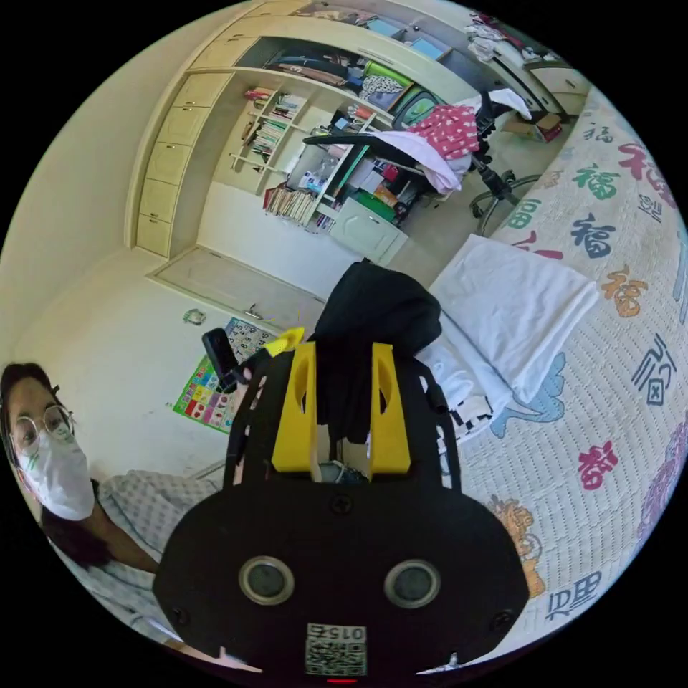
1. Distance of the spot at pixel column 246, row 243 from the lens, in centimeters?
roughly 206.5 centimeters
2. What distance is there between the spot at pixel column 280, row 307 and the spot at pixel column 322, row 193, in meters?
roughly 1.254 meters
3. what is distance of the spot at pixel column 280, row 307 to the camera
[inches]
roughly 84.6 inches
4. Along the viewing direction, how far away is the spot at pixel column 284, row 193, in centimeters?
roughly 140.2 centimeters
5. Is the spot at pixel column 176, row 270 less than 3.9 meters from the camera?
yep
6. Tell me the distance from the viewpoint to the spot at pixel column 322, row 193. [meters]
roughly 1.393 meters
